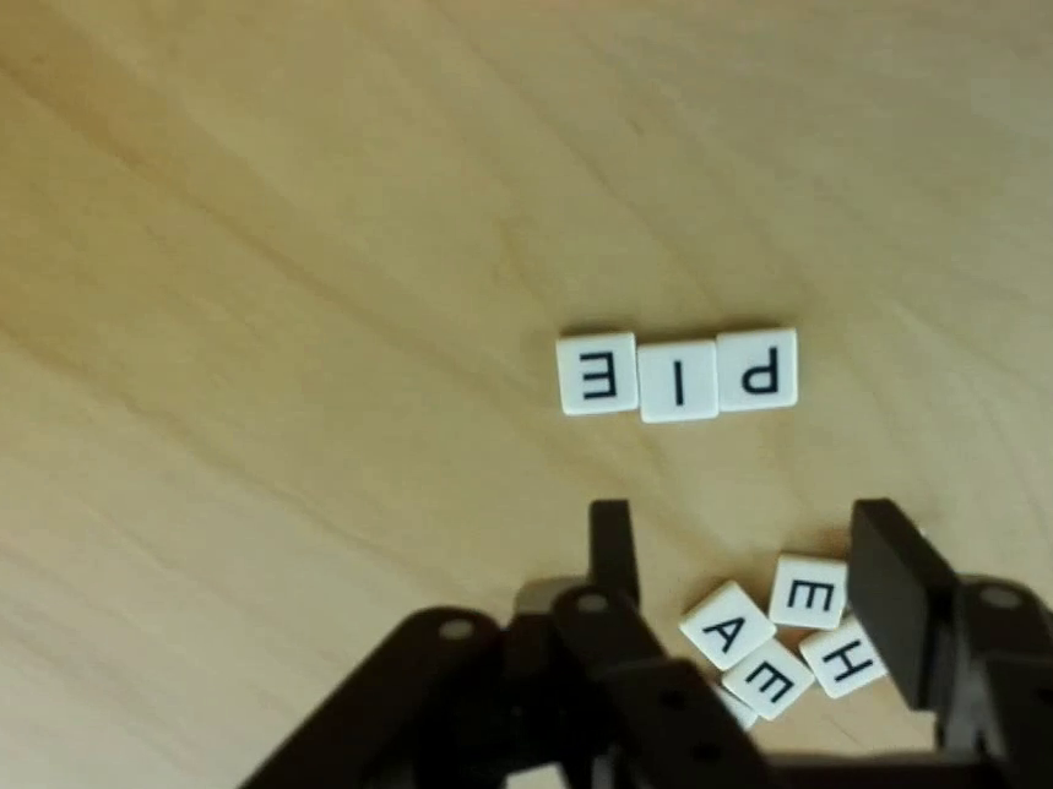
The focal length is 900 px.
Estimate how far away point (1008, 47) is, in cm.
19.2
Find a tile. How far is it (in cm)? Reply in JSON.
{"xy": [679, 396], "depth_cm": 21.4}
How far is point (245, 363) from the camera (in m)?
0.218
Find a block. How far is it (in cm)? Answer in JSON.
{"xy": [728, 626], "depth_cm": 23.5}
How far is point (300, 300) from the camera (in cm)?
21.2
